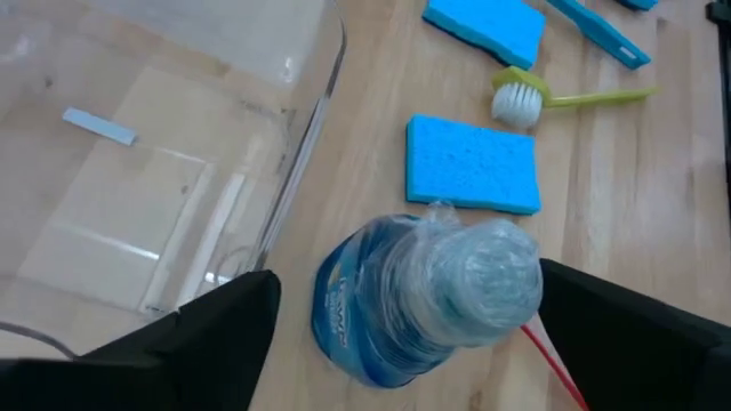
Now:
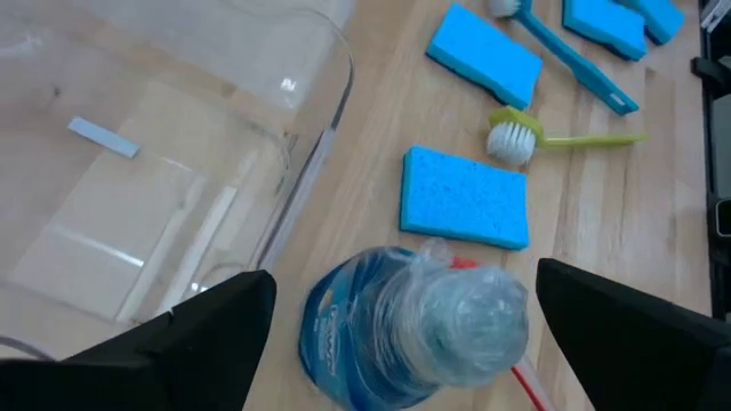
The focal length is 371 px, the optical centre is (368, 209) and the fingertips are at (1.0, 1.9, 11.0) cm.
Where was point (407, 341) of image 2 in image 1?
[416, 304]
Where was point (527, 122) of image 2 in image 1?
[532, 82]
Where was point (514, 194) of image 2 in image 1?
[522, 158]
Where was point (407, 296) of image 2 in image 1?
[413, 257]
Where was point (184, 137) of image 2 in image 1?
[180, 120]
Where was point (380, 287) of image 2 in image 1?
[386, 253]
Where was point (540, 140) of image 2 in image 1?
[547, 101]
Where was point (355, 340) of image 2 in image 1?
[365, 310]
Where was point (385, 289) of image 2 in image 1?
[391, 254]
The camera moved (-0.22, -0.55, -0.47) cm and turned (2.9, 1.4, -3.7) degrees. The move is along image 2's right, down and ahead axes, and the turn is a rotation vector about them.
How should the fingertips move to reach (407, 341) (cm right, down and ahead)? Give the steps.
In image 1: (416, 304)
Lens distortion: small, but the shift is too small to rely on once the turn is undone
Depth by eye ~ 9.8 cm
Right of the camera = (x - centre x) * depth / focal length = (407 - 368) * 9.8 / 371 = 1.0 cm
Down from the camera = (y - centre y) * depth / focal length = (341 - 209) * 9.8 / 371 = 3.5 cm
From the fingertips = (right, down, depth) - fingertips = (1.0, 3.5, 9.8) - (1.0, 1.9, 11.0) = (0.0, 1.6, -1.2) cm
Between the fingers? maybe
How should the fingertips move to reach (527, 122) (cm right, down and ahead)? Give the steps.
In image 1: (532, 82)
Lens distortion: small
With the camera's turn undone = (532, 82) rotated by (-2.9, -1.4, 3.7) degrees = (526, 114)
Disparity in y = 114 - 122 = -8 px, too small to triangulate
Depth by eye ~ 28.8 cm
Right of the camera = (x - centre x) * depth / focal length = (527 - 368) * 28.8 / 371 = 12.3 cm
Down from the camera = (y - centre y) * depth / focal length = (122 - 209) * 28.8 / 371 = -6.8 cm
From the fingertips = (right, down, depth) - fingertips = (12.3, -6.8, 28.8) - (1.0, 1.9, 11.0) = (11.3, -8.7, 17.8) cm
Between the fingers? no
